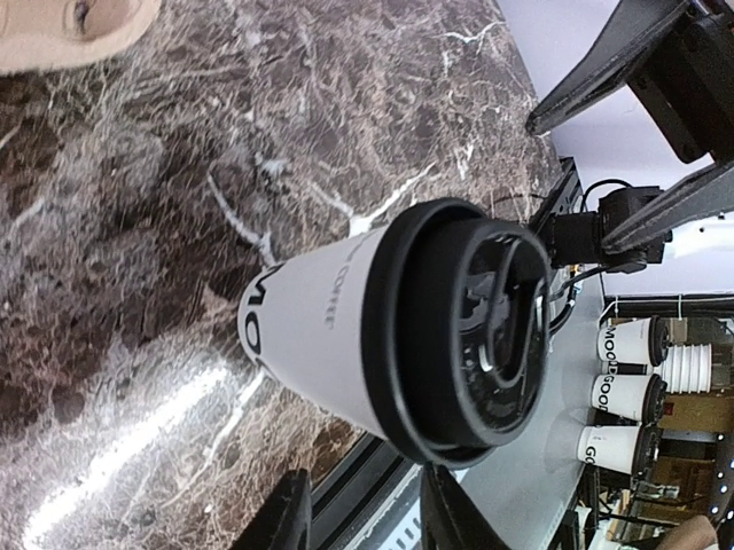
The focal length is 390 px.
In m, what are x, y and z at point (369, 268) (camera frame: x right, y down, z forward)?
(0.003, -0.002, 0.101)

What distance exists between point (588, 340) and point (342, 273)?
2.003ft

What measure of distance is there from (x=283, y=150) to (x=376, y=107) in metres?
0.089

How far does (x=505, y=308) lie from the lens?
117 mm

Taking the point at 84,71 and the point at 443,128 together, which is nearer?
the point at 84,71

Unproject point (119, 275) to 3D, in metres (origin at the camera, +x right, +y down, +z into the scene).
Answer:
(-0.103, 0.000, 0.150)

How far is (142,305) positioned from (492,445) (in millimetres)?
149

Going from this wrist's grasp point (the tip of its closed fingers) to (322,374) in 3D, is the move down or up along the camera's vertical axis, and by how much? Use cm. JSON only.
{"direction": "up", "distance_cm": 2.6}

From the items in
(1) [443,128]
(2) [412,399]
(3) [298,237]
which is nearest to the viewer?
(2) [412,399]

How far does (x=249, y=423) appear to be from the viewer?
18.8 cm

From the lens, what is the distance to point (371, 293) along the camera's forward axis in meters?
0.097

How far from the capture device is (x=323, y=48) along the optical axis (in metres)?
0.229

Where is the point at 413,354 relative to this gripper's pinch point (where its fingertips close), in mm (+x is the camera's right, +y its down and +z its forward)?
(11, -35, 1)

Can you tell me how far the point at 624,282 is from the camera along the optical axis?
606mm

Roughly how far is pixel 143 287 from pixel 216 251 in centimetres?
4.0

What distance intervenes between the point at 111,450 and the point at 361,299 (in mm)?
139

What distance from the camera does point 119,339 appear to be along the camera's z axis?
5.85 inches

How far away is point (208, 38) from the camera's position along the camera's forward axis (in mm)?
176

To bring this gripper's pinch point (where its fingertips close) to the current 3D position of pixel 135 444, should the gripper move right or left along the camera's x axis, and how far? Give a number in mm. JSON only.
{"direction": "left", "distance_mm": 103}

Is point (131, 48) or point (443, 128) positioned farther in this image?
point (443, 128)

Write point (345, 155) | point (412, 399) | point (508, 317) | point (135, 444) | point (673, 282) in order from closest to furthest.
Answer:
point (412, 399)
point (508, 317)
point (135, 444)
point (345, 155)
point (673, 282)

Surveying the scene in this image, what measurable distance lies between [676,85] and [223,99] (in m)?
0.220

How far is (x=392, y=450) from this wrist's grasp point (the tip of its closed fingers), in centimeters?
17.9

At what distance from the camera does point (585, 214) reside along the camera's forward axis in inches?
15.72

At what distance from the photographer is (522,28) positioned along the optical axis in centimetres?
48.3

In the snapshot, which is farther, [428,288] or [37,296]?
[37,296]

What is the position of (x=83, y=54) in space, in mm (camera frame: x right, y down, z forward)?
(-96, -78, 99)
